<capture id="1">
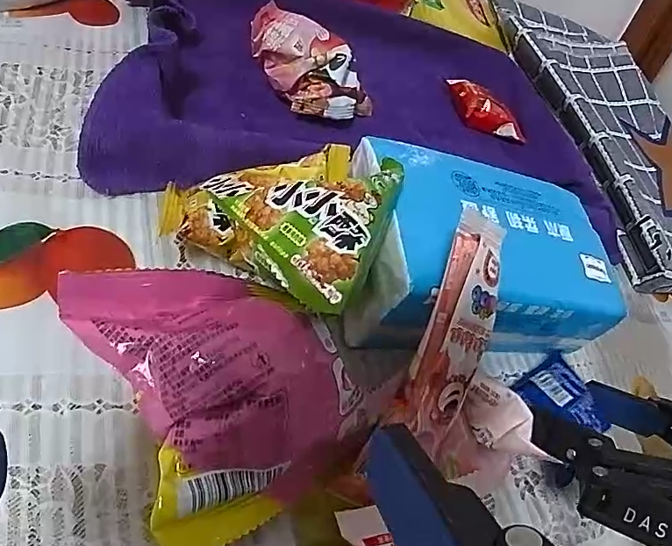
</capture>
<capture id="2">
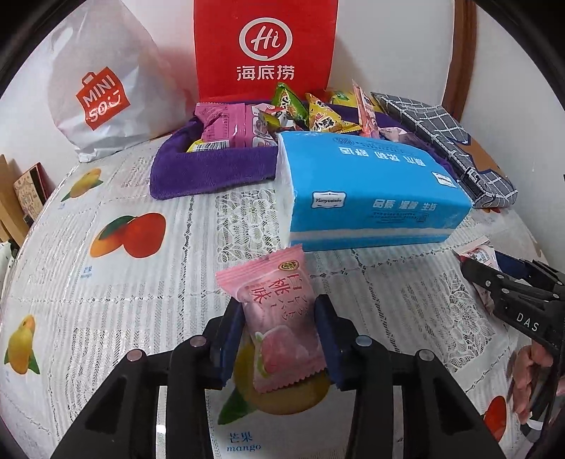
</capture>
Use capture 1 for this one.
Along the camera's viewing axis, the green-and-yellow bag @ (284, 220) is 17.9 centimetres out.
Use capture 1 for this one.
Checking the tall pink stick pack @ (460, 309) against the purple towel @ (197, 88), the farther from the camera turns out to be the purple towel.
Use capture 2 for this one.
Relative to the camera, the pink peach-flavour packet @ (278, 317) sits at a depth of 10.0 centimetres.
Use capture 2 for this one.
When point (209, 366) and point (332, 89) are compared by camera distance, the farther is point (332, 89).
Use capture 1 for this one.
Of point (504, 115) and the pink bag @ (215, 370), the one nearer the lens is the pink bag @ (215, 370).
